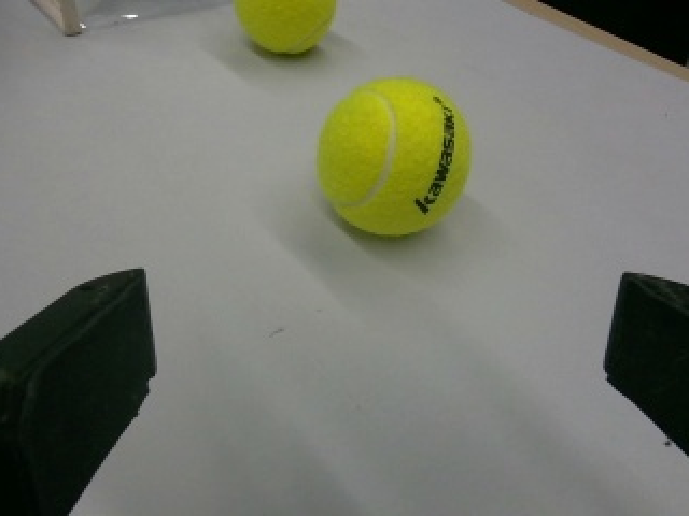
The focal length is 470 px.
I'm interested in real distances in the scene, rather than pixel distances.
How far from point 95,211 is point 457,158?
0.158m

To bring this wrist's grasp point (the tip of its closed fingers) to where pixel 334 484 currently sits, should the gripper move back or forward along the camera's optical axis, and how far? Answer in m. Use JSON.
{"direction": "forward", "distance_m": 0.033}

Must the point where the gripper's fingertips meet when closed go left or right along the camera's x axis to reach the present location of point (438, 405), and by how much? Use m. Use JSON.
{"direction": "right", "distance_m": 0.026}

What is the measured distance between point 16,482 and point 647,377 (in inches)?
3.78

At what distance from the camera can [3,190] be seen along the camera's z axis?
0.686 feet

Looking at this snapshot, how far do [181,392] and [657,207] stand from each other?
258 millimetres

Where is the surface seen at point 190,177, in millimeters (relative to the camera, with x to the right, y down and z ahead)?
(-76, -40, 229)

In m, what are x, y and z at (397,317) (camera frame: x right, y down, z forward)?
(0.021, 0.024, 0.190)

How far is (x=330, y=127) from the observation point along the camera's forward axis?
0.618 feet

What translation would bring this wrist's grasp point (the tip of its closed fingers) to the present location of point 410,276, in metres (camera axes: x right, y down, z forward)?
(0.021, 0.002, 0.092)

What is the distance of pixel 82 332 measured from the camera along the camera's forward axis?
66 millimetres

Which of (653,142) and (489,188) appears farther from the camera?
(653,142)

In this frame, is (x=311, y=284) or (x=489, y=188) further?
(x=489, y=188)

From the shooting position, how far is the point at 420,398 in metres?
0.168

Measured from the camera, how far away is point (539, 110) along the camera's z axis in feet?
1.019

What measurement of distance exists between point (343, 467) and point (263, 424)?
0.097 ft

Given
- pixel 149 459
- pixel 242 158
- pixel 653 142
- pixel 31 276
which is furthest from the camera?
pixel 653 142

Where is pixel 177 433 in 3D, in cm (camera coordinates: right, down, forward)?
(-5.4, 5.7, 15.0)

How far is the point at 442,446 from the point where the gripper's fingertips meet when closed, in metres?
0.077

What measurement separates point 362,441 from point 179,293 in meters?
0.090

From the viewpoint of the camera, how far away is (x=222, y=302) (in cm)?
18.4

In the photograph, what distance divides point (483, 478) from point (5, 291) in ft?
0.610

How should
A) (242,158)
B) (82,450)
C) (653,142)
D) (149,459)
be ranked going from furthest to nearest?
(653,142) > (242,158) > (149,459) > (82,450)

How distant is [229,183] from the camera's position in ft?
0.750

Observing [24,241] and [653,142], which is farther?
[653,142]

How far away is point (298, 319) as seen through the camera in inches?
7.22

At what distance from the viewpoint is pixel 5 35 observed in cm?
29.5
